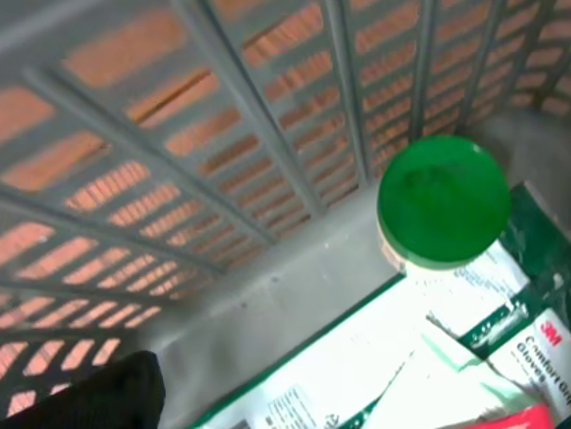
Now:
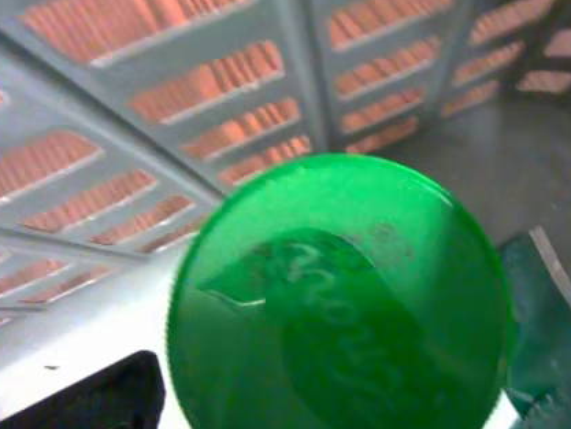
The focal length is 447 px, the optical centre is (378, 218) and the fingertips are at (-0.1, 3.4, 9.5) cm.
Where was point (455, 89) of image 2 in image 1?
[479, 89]
